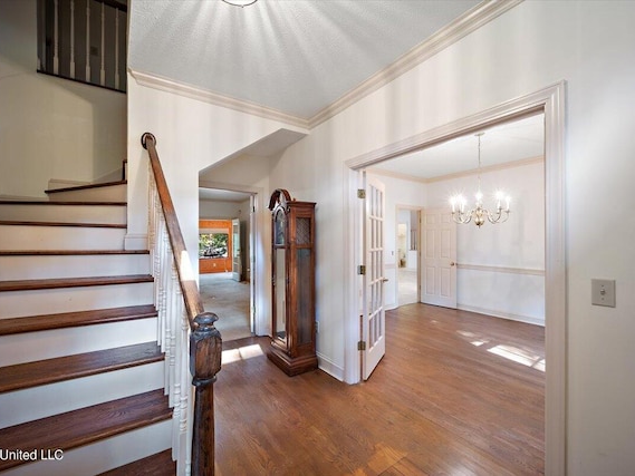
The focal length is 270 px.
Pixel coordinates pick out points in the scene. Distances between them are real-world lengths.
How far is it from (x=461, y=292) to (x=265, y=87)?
5.13m

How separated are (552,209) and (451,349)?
8.80 feet

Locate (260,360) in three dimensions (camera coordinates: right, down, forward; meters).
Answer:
(-0.66, 1.43, 3.14)

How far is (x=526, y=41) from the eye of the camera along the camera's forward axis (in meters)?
1.40

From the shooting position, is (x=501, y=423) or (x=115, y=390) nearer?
(x=115, y=390)

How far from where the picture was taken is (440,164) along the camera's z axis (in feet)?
15.7

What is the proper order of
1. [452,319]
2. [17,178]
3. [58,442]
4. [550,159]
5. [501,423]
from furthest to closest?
[452,319] → [17,178] → [501,423] → [550,159] → [58,442]

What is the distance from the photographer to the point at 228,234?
1160 cm

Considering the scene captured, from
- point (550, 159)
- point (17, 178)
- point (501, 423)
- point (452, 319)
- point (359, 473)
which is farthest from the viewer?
point (452, 319)

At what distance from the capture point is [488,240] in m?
5.08

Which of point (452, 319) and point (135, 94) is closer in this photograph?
point (135, 94)

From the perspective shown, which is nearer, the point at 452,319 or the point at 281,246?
the point at 281,246

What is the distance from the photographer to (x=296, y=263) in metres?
2.91

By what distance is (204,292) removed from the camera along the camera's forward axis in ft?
24.5

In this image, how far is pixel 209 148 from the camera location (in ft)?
8.59

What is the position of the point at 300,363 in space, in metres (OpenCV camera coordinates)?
(-0.17, 1.32, 2.83)

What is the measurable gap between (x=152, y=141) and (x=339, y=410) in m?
2.69

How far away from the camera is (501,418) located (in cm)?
208

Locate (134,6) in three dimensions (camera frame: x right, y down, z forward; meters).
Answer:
(-1.08, -1.37, 1.61)

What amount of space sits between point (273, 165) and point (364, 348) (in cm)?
271

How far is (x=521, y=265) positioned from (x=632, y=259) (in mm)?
4202

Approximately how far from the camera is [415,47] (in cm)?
188

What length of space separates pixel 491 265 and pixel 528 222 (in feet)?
3.19
